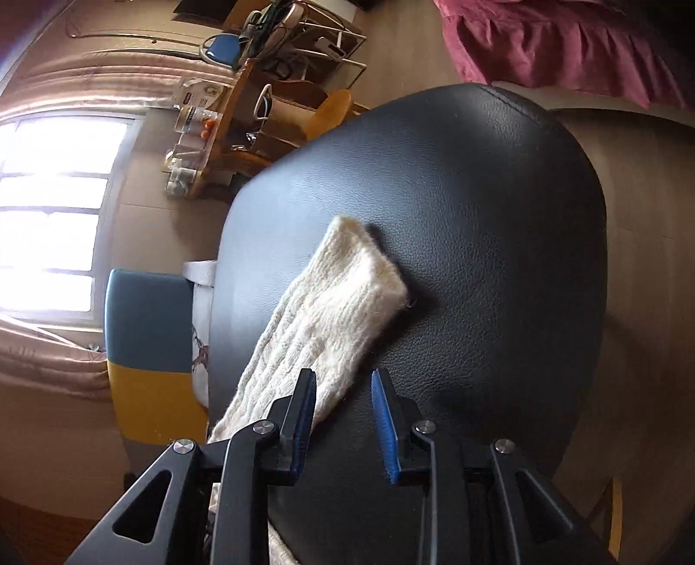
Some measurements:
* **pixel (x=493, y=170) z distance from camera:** 10.5 centimetres
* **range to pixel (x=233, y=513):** 4.3 centimetres
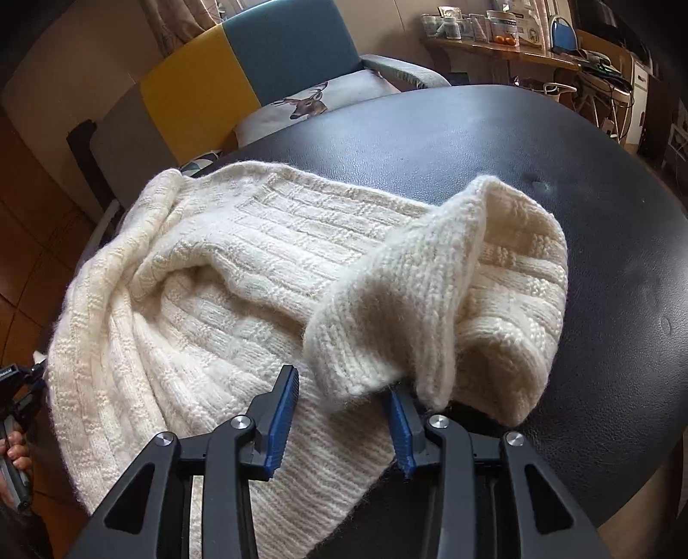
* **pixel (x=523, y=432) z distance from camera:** 9.2 centimetres
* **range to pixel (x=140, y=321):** 18.3 centimetres
